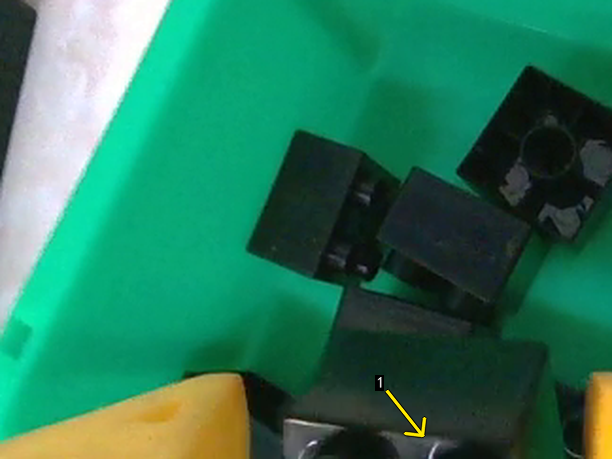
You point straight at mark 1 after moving 0.001 m to the right and 0.003 m down.
